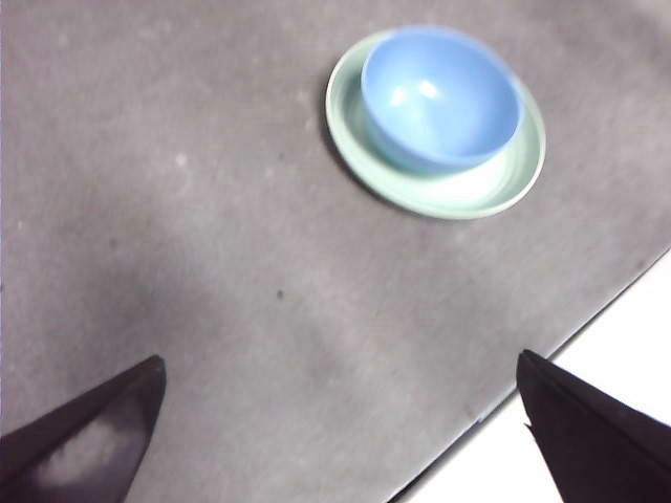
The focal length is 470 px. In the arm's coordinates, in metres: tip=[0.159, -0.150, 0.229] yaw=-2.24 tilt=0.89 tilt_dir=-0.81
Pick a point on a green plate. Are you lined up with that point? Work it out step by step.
Green plate: pixel (461, 193)
Spot straight below the gripper: (290, 461)
Gap right in the image ≈ 0.138 m
Gap up in the image ≈ 0.216 m
Image right, in the arm's axes = (cos(yaw), sin(yaw)) = (cos(-2.24), sin(-2.24)) = (-0.620, -0.784)
Image up, in the arm's axes = (-sin(yaw), cos(yaw)) = (0.784, -0.620)
Move = gap right × image right + gap up × image up = 0.138 × (-0.620, -0.784) + 0.216 × (0.784, -0.620) = (0.084, -0.242) m
Target = tip + move = (0.159, -0.150) + (0.084, -0.242) = (0.243, -0.392) m
Distance to move = √(0.084² + (-0.242)²) = 0.256 m
Lined up (within 0.02 m)? 0.256 ≥ 0.02, so no
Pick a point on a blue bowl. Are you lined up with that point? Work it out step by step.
Blue bowl: pixel (440, 96)
Spot straight below the gripper: (290, 461)
Gap right in the image ≈ 0.122 m
Gap up in the image ≈ 0.310 m
Image right, in the arm's axes = (cos(yaw), sin(yaw)) = (cos(-2.24), sin(-2.24)) = (-0.620, -0.784)
Image up, in the arm's axes = (-sin(yaw), cos(yaw)) = (0.784, -0.620)
Move = gap right × image right + gap up × image up = 0.122 × (-0.620, -0.784) + 0.310 × (0.784, -0.620) = (0.167, -0.288) m
Target = tip + move = (0.159, -0.150) + (0.167, -0.288) = (0.326, -0.438) m
Distance to move = √(0.167² + (-0.288)²) = 0.333 m
Lined up (within 0.02 m)? 0.333 ≥ 0.02, so no
